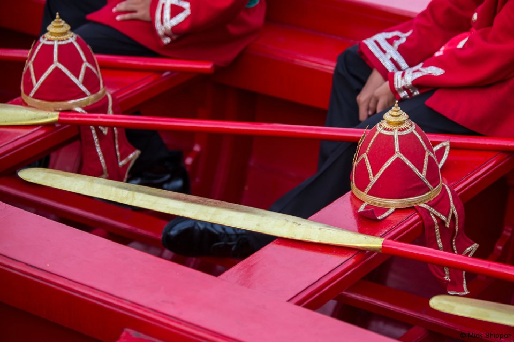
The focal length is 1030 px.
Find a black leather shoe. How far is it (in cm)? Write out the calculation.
Position in the image: (205, 239)
Edge pixels: (162, 233), (254, 250)
Apparent size = √((254 - 162)² + (250 - 233)²) = 94 px
True size ≈ 25.7 cm
Depth = focal length × true size / apparent size = 1030 × 25.7 / 94 = 281.6 cm
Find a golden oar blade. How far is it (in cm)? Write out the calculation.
Position in the image: (202, 208)
Edge pixels: (20, 170), (379, 245)
Apparent size = √((379 - 20)² + (245 - 170)²) = 367 px
True size ≈ 80.7 cm
Depth = focal length × true size / apparent size = 1030 × 80.7 / 367 = 226.5 cm
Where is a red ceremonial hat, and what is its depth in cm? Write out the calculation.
Position in the image: (411, 185)
Edge pixels: (374, 127), (467, 292)
Apparent size = √((467 - 374)² + (292 - 127)²) = 189 px
True size ≈ 41.9 cm
Depth = focal length × true size / apparent size = 1030 × 41.9 / 189 = 228.3 cm
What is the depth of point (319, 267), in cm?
211.5
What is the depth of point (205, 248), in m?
2.846
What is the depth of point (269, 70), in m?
3.250
